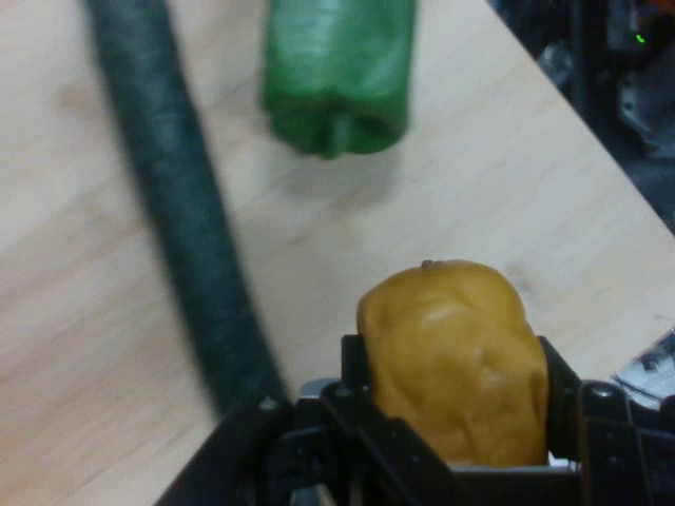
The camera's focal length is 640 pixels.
### What's the straight distance from the surface at (551, 35) over to the surface at (129, 477)? (in m) Return JSON.
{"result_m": 0.619}

### What's the camera depth reading for the surface at (56, 299)? (in m) Return JSON.
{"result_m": 0.316}

### Distance of the surface at (143, 142) from the lens? (in m) Return JSON.
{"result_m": 0.278}

### From the camera, how far is the surface at (550, 61)? (in m) Return JSON.
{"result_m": 0.706}

### Say the depth of the surface at (186, 258). (in m) Return JSON.
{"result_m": 0.276}

### Calculate the distance from the surface at (56, 299) to the surface at (276, 54). (in m) Return JSON.
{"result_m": 0.164}

### How much distance separates the camera from the surface at (129, 477)? (in m) Return JSON.
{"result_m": 0.311}

### Is it more than 0.15 m from the camera to the surface at (276, 54)? Return JSON.
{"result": true}

